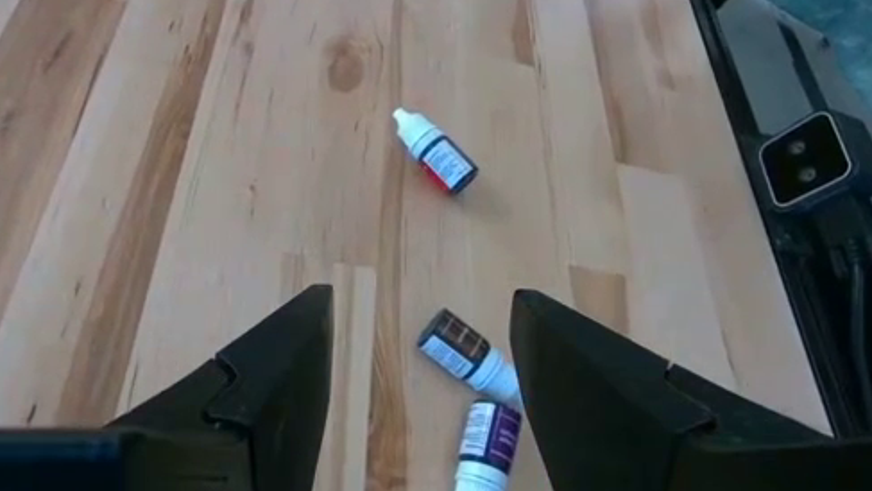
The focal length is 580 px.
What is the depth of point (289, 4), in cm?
31.4
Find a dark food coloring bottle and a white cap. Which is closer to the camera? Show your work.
Dark food coloring bottle: at (489, 441), depth ≈ 21.2 cm
White cap: at (418, 131), depth ≈ 27.6 cm
Comparison: 21.2 < 27.6
Answer: dark food coloring bottle
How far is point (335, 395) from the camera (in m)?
0.220
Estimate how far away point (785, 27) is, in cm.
237.5
